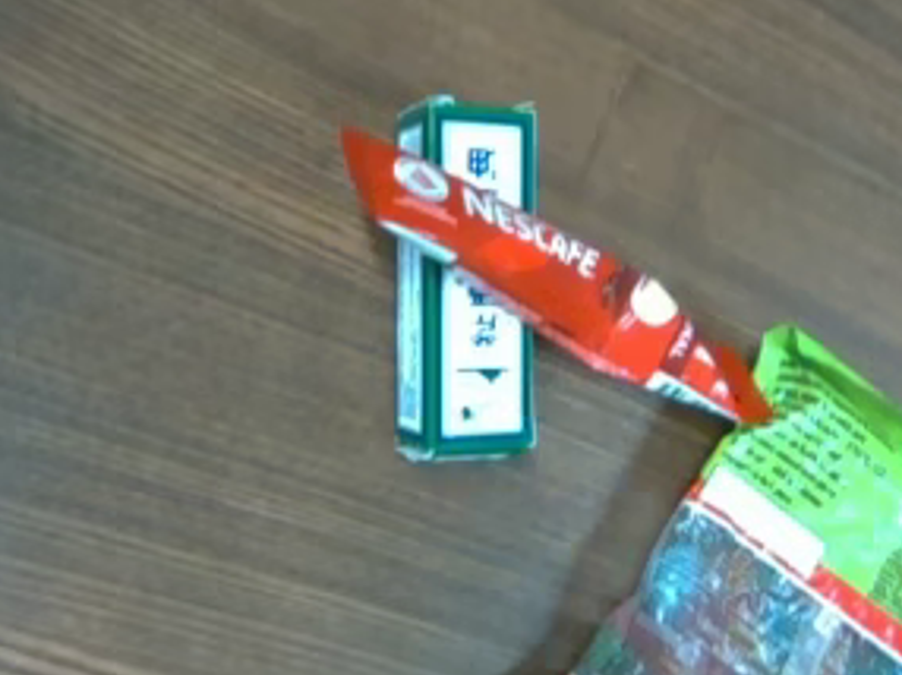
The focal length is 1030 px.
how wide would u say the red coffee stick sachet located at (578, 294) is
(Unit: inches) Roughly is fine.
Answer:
1
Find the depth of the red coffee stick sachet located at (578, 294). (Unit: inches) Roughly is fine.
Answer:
11
